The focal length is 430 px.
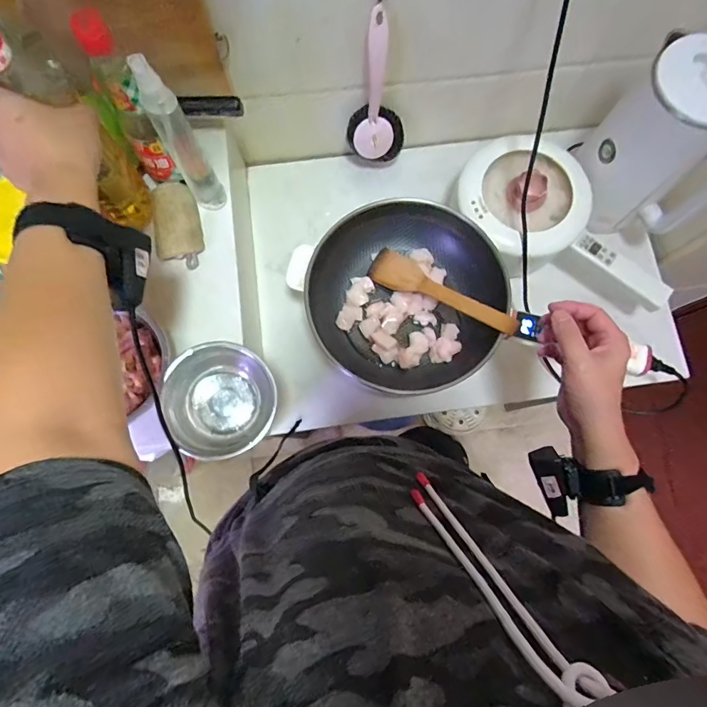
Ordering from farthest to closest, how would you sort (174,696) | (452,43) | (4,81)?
(452,43) > (4,81) > (174,696)

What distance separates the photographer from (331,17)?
1.707ft

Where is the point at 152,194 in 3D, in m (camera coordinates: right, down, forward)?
(-0.262, -0.207, 0.556)

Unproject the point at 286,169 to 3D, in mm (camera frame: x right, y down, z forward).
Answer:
(-113, -314, 727)

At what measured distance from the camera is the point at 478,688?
0.602 feet

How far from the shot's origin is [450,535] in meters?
0.294

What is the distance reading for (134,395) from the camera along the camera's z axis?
0.489 metres

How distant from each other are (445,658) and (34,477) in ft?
0.692

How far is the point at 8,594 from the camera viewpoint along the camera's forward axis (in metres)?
0.168

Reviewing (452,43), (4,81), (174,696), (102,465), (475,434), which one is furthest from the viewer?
(475,434)

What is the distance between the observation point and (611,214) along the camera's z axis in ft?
2.193

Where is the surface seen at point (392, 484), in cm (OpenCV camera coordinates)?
(3.3, 11.1, 36.1)

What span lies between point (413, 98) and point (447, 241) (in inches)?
8.89

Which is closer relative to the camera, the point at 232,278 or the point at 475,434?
the point at 232,278

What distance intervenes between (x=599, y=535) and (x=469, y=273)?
374mm

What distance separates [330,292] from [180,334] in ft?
0.714

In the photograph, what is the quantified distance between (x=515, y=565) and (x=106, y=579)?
231mm

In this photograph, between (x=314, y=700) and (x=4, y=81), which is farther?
(x=4, y=81)

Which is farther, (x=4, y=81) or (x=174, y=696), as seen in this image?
(x=4, y=81)

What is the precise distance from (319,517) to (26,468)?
178 millimetres

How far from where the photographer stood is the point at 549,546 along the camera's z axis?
296 mm

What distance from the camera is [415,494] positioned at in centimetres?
34.9

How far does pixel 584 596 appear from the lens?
24.9cm
